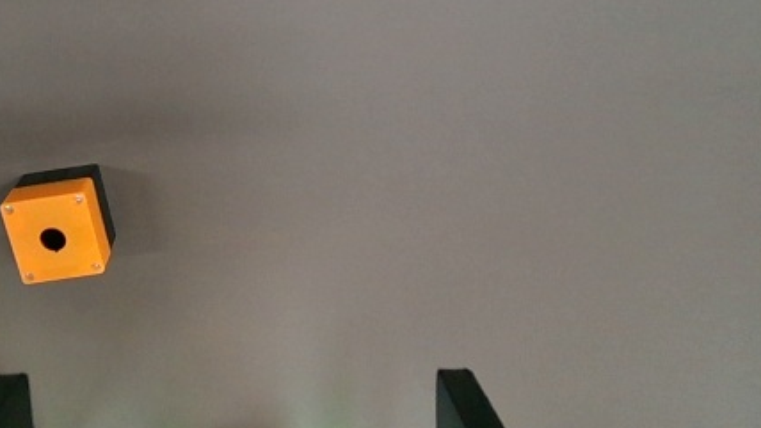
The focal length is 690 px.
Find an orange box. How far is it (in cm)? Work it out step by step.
Pixel: (56, 212)
Opposite edges: (50, 170), (65, 277)
Size in the image = sqrt((65 - 50)**2 + (277 - 170)**2) = 108 px
Real size ~ 9.6 cm
Distance from the camera = focal length * real size / size in the image = 690 * 9.6 / 108 = 61.3 cm
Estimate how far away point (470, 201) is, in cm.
65.2
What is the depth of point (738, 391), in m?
0.746
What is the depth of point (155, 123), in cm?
61.2
